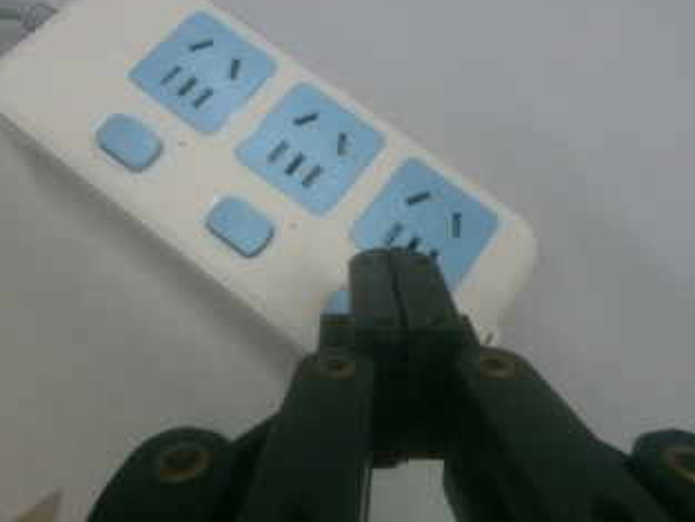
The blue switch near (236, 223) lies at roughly 13.5 cm from the camera.
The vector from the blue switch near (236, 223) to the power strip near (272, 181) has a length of 1.7 cm.
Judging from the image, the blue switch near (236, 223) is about 1.8 cm long.
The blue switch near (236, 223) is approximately 1.2 cm in width.
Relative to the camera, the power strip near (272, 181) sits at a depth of 14.1 cm.
